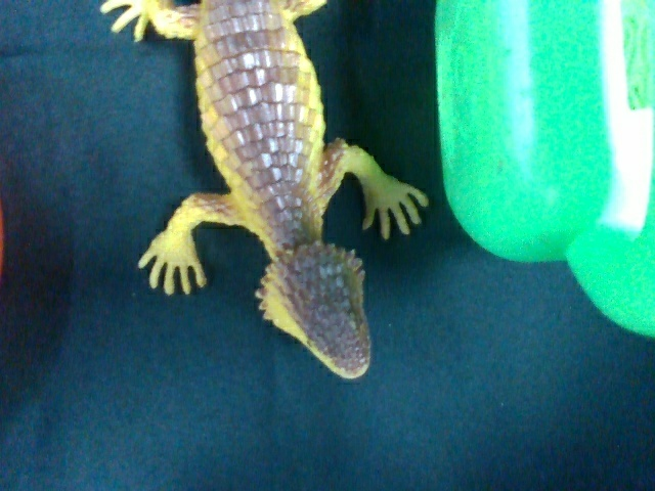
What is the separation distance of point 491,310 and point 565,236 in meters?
0.076

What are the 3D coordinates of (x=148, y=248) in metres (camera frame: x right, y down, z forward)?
(-0.066, 0.001, 0.230)

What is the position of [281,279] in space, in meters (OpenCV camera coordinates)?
(-0.014, 0.010, 0.184)

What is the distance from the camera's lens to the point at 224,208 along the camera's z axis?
0.209 meters

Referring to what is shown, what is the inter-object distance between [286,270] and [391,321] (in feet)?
0.205

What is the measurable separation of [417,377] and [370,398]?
19 mm

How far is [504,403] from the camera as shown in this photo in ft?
0.753

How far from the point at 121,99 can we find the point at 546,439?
199 mm

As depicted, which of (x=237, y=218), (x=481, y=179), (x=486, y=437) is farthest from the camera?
(x=486, y=437)

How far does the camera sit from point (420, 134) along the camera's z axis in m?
0.230

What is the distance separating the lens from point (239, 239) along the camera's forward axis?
231mm

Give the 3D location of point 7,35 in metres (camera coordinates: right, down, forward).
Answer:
(-0.118, -0.078, 0.232)

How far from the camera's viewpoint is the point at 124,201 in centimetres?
23.1

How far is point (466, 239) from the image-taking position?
0.230m

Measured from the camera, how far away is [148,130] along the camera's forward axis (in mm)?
231

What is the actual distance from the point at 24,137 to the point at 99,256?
52 mm

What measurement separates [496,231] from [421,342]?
72 millimetres

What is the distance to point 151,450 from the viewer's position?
0.231 meters

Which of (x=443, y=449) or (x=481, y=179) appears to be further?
(x=443, y=449)

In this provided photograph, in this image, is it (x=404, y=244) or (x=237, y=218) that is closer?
(x=237, y=218)

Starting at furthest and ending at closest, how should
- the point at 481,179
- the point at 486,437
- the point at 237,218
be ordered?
1. the point at 486,437
2. the point at 237,218
3. the point at 481,179

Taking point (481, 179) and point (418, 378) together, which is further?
point (418, 378)

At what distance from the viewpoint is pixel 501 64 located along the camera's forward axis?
0.151m
